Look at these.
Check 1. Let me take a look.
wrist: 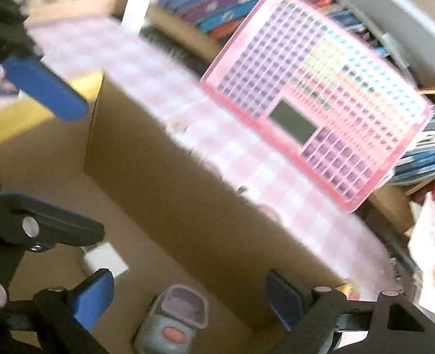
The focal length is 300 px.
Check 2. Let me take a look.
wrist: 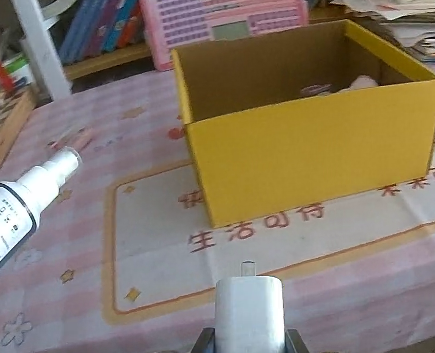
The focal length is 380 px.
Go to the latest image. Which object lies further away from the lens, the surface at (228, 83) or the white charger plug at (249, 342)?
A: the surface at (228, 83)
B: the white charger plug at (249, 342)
A
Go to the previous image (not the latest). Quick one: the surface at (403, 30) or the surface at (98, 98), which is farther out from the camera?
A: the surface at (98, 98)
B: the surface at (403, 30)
B
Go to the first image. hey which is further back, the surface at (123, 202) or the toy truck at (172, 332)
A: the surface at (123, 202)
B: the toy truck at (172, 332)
A
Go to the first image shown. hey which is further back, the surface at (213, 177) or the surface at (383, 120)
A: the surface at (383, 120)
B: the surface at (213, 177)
A
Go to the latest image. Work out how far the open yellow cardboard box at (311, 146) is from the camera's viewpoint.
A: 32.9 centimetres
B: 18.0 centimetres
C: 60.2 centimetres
A
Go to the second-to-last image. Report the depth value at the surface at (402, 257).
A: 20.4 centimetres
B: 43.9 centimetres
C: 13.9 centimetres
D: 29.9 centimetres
B
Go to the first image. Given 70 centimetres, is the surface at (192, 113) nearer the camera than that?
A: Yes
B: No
A
